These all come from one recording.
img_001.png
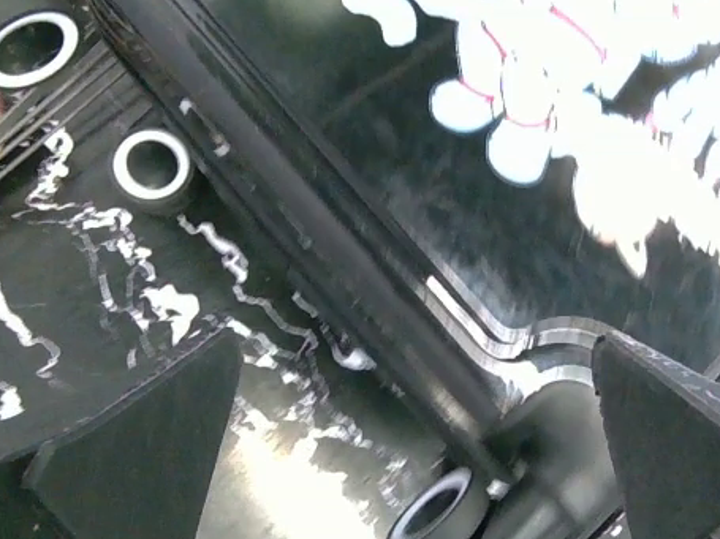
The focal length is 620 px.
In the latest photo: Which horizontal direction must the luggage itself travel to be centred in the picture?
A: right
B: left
B

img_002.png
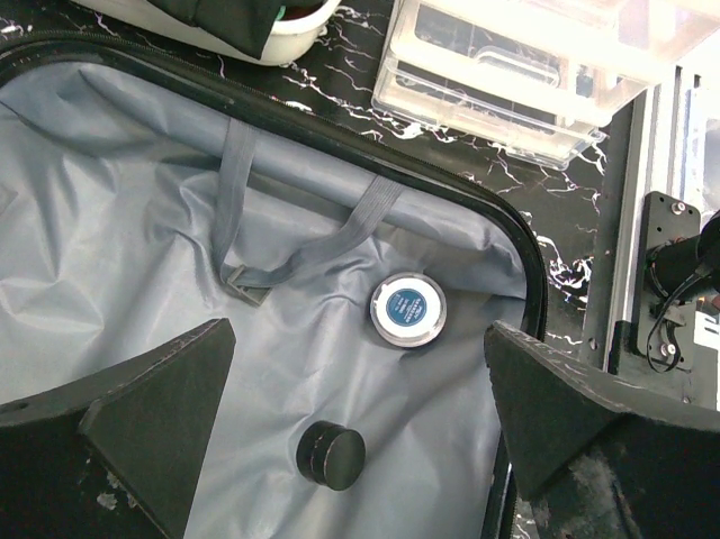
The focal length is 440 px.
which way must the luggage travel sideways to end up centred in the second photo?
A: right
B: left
A

